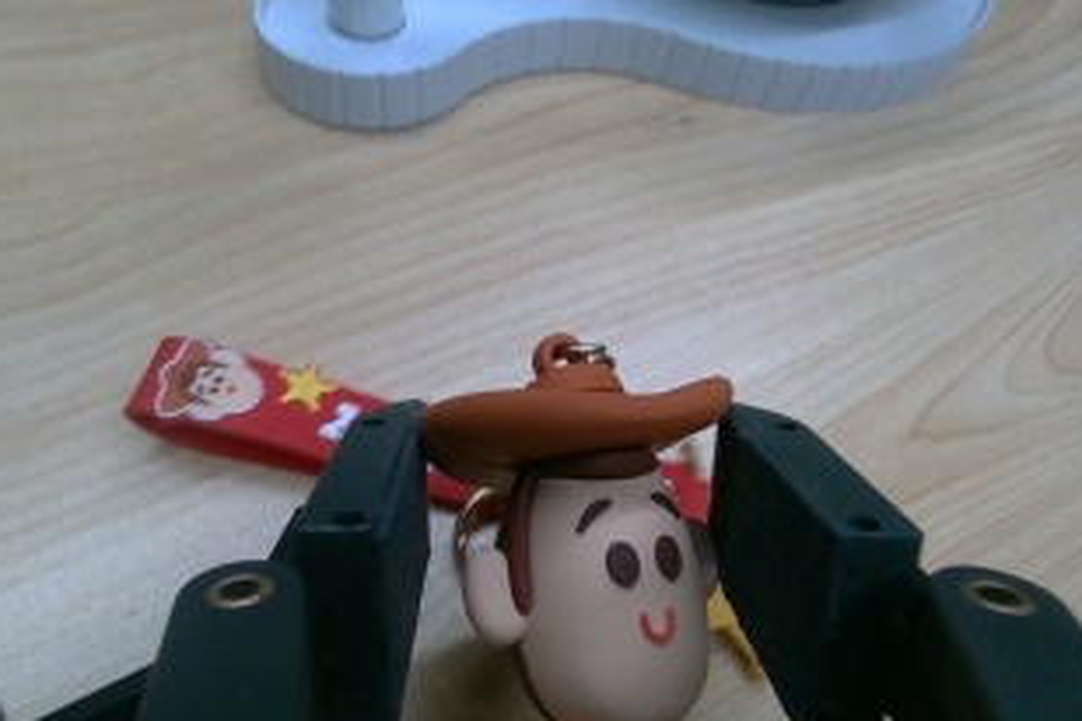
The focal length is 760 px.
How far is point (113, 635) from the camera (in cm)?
12.4
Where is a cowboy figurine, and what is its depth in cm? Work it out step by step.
Position in the image: (586, 586)
Edge pixels: (462, 585), (707, 591)
Span in the image = √((707 − 462)² + (591 − 585)²) = 245 px
Actual span ≈ 2.9 cm
Depth = focal length × actual span / span in the image = 760 × 2.9 / 245 = 9.0 cm
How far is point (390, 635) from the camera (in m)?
0.08
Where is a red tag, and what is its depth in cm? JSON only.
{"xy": [253, 411], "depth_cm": 13.9}
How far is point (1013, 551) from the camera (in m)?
0.15
